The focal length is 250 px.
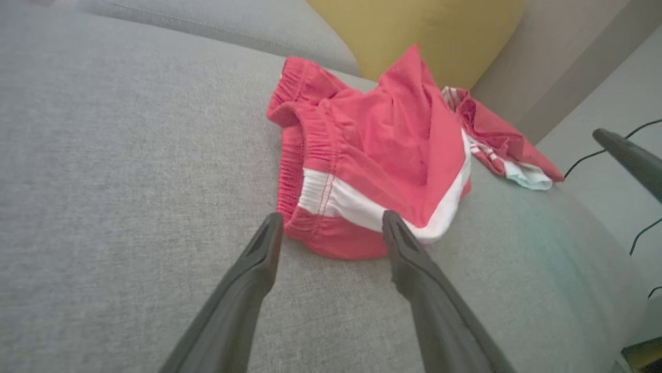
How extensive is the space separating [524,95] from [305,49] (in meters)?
0.57

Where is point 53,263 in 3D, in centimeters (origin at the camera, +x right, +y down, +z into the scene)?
(-11.3, 2.6, 9.6)

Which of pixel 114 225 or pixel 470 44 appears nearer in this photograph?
pixel 114 225

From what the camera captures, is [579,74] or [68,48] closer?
[68,48]

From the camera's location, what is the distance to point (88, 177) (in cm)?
12.2

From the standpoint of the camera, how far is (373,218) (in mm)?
135

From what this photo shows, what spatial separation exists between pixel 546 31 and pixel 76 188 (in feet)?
2.96

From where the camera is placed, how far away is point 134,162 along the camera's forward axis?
13.7cm

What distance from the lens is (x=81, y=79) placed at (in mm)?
163

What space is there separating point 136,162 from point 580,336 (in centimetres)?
37.3

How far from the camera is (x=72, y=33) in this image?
0.651 ft

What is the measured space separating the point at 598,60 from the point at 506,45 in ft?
0.70

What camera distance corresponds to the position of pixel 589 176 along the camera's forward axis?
69.6 cm

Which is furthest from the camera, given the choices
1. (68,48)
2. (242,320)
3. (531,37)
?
(531,37)

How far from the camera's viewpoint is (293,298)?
0.13 m

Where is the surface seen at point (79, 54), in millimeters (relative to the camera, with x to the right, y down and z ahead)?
(-192, -110, 182)

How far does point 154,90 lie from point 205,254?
139 mm

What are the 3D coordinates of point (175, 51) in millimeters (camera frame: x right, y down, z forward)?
(-150, -142, 238)

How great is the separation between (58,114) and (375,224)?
0.632 ft

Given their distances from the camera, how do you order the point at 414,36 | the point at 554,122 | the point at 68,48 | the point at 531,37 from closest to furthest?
the point at 68,48 < the point at 414,36 < the point at 531,37 < the point at 554,122

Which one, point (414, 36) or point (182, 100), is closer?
point (182, 100)

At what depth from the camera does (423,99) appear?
21.7cm

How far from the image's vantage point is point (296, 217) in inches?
5.08
